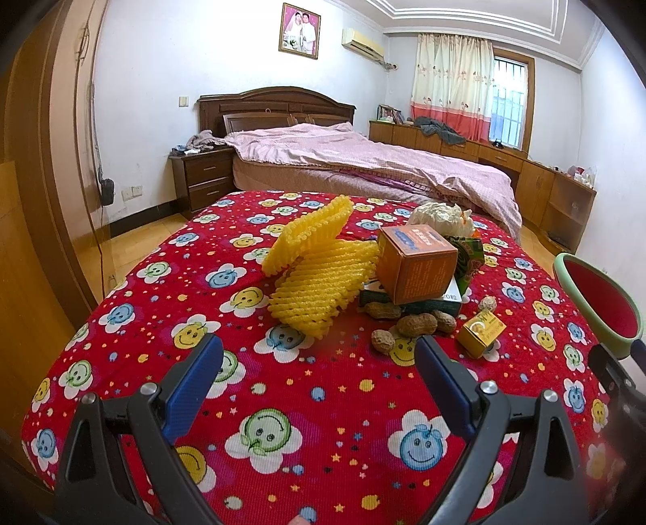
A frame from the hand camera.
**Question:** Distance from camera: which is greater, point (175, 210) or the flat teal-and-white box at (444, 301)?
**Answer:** Point (175, 210).

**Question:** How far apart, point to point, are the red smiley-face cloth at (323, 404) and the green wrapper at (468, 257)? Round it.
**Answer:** 0.18 meters.

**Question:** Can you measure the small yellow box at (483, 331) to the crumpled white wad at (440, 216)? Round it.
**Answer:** 0.12 meters.

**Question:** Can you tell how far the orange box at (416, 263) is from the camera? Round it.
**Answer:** 0.16 meters.

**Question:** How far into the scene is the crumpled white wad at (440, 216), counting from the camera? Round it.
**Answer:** 0.23 meters.

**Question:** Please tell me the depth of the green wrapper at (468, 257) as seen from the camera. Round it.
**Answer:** 0.20 meters.

